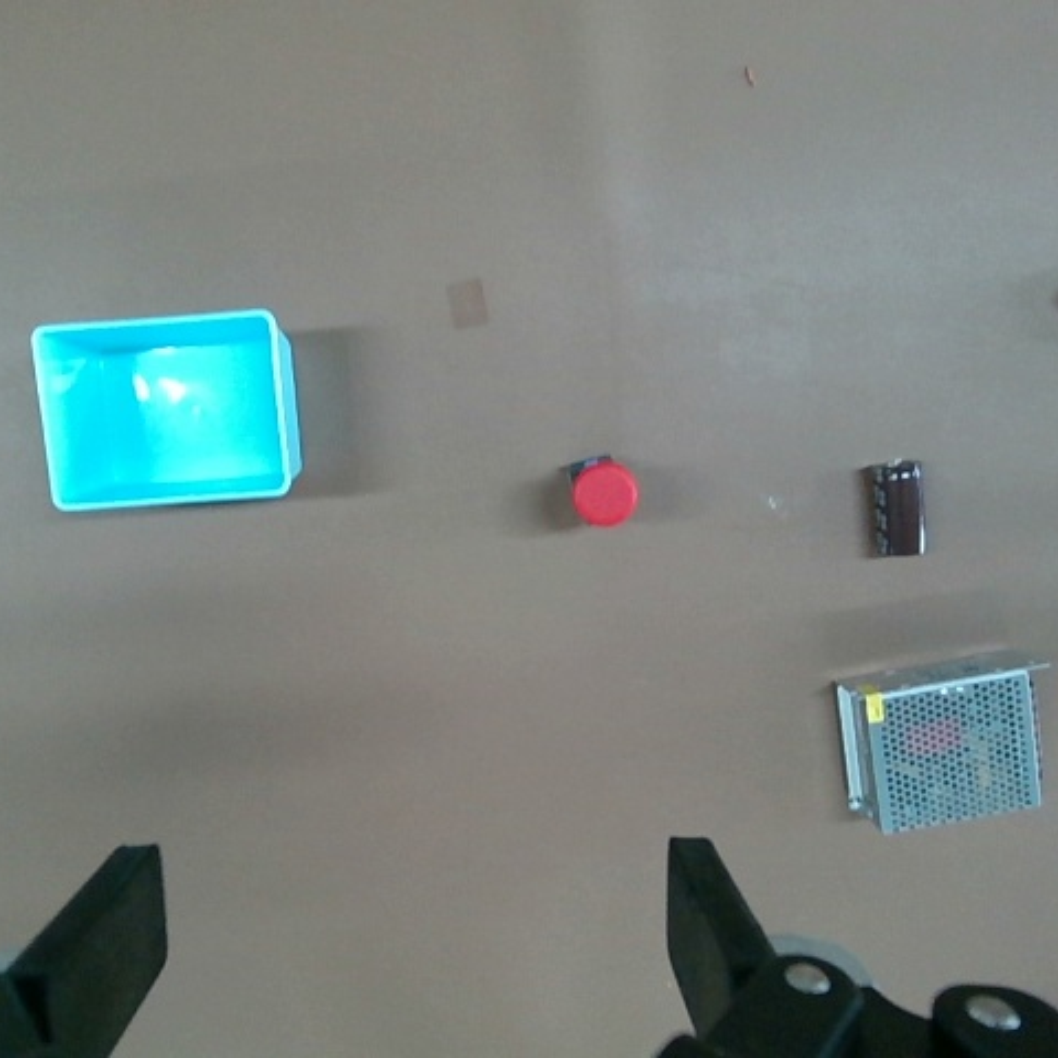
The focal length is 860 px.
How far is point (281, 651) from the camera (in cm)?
59.3
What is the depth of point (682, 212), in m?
0.556
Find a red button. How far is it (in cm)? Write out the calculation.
Pixel: (607, 490)
Edge pixels: (574, 493), (638, 493)
Apparent span = 638 - 574 = 64 px
True span: about 3.8 cm
Depth = focal length * true span / apparent span = 860 * 3.8 / 64 = 51.1 cm
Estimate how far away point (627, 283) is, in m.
0.562
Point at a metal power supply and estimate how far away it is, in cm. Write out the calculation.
Pixel: (940, 737)
Edge pixels: (844, 759), (1037, 727)
Apparent span = sqrt((1037 - 844)^2 + (759 - 727)^2) = 196 px
True span: about 12.6 cm
Depth = focal length * true span / apparent span = 860 * 12.6 / 196 = 55.3 cm
